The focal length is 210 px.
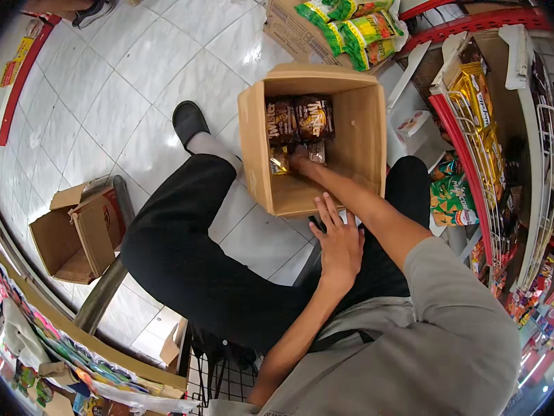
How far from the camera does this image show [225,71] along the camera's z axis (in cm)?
67.0

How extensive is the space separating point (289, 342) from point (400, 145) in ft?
2.430

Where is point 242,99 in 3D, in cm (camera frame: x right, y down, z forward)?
(-7.9, -24.0, 42.7)

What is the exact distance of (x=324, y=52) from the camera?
48.8 centimetres

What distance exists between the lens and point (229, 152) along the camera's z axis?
0.753 m

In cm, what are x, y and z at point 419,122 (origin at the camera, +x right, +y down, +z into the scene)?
(51.3, -30.9, 59.6)

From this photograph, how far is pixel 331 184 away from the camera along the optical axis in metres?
0.470

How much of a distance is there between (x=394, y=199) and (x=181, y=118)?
0.810 meters

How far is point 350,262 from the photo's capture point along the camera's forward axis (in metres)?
0.348

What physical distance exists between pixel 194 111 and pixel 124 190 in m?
0.434

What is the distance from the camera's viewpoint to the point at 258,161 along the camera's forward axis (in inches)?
16.70

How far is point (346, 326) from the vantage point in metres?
0.383

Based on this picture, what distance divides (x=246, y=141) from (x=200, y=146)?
1.029 feet

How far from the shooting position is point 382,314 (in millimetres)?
382

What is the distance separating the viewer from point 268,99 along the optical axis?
0.590 meters

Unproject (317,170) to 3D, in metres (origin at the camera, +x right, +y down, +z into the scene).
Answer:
(0.100, -0.094, 0.520)

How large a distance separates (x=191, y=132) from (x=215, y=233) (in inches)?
16.66
